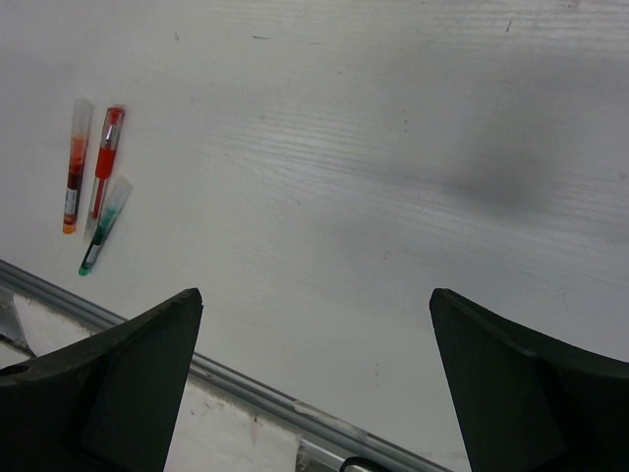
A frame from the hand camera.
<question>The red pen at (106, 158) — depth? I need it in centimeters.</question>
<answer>30.4</answer>
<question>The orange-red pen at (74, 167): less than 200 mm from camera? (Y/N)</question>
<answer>N.</answer>
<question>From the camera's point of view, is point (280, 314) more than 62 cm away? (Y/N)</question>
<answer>N.</answer>
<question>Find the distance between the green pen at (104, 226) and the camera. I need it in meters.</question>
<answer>0.338</answer>
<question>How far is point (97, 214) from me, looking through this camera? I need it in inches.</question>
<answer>13.4</answer>
